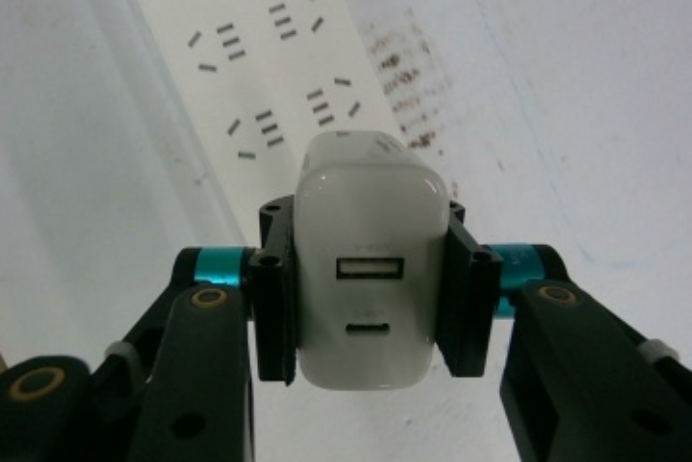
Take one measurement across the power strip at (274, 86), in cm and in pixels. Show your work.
Physical span ≈ 8.4 cm
Edge pixels: (194, 123), (362, 48)
Span in the image = sqrt((362 - 194)^2 + (123 - 48)^2) = 184 px
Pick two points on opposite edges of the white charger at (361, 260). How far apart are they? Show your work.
Physical span ≈ 3.1 cm
Edge pixels: (298, 260), (441, 260)
Span in the image = 441 - 298 = 143 px
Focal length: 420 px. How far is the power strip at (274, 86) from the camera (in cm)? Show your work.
Distance from the camera = focal length * physical span / span in the image = 420 * 8.4 / 184 = 19.2 cm
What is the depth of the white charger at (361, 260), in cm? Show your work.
Distance from the camera = focal length * physical span / span in the image = 420 * 3.1 / 143 = 9.1 cm
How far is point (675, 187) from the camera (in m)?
0.24
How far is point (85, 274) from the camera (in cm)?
20.5
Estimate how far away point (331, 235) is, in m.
0.09
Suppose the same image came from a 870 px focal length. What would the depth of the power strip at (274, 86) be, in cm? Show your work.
Distance from the camera = focal length * physical span / span in the image = 870 * 8.4 / 184 = 39.7 cm
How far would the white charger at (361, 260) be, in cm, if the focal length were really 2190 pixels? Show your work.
Distance from the camera = focal length * physical span / span in the image = 2190 * 3.1 / 143 = 47.5 cm
